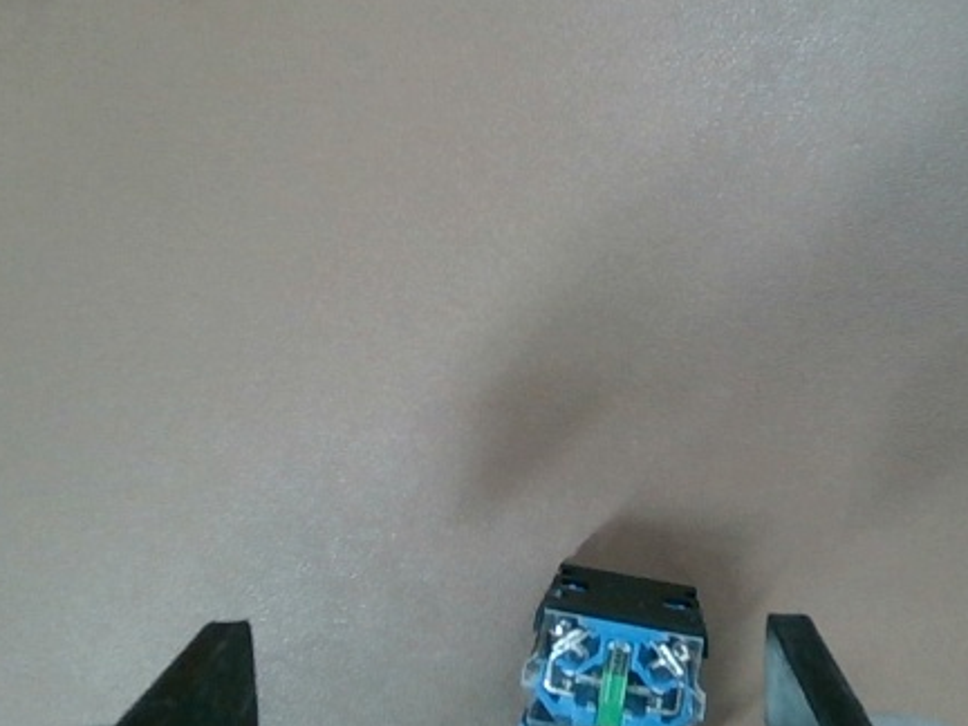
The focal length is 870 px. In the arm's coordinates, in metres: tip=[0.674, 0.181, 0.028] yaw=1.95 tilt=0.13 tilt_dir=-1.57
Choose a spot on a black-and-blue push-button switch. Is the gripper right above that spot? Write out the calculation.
Black-and-blue push-button switch: pixel (612, 700)
Where the gripper would land: (533, 596)
Gap right in the image ≈ 0.018 m
Gap up in the image ≈ -0.016 m
Image right, in the arm's axes = (cos(yaw), sin(yaw)) = (cos(1.95), sin(1.95)) = (-0.370, 0.929)
Image up, in the arm's axes = (-sin(yaw), cos(yaw)) = (-0.929, -0.370)
Move = gap right × image right + gap up × image up = 0.018 × (-0.370, 0.929) + (-0.016) × (-0.929, -0.370) = (0.008, 0.023) m
Target = tip + move = (0.674, 0.181) + (0.008, 0.023) = (0.682, 0.204) m
Distance to move = √(0.008² + 0.023²) = 0.024 m
Lined up (within 0.02 m)? 0.024 ≥ 0.02, so no
